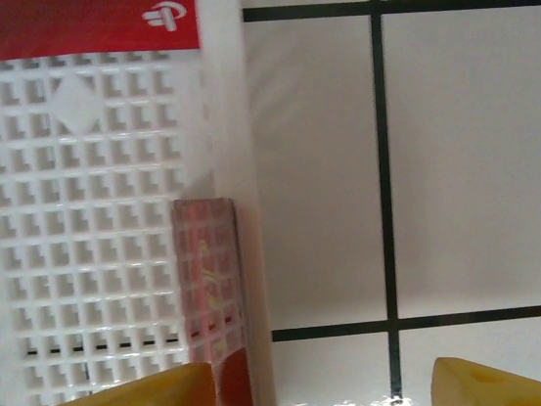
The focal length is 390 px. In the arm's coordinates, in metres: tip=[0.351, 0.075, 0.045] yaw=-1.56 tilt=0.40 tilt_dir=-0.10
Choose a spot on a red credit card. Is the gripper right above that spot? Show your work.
Red credit card: at (37, 28)
Spot straight below the gripper: (315, 337)
Gap right in the image ≈ -0.069 m
Gap up in the image ≈ 0.089 m
Image right, in the arm's axes = (cos(yaw), sin(yaw)) = (cos(-1.56), sin(-1.56)) = (0.011, -1.000)
Image up, in the arm's axes = (-sin(yaw), cos(yaw)) = (1.000, 0.011)
Move = gap right * image right + gap up * image up = -0.069 * (0.011, -1.000) + 0.089 * (1.000, 0.011) = (0.088, 0.070) m
New position = tip + move = (0.351, 0.075) + (0.088, 0.070) = (0.439, 0.145) m
Length of the move = sqrt(0.088^2 + 0.070^2) = 0.112 m
Lined up (within 0.02 m)? 0.112 >= 0.02, so no
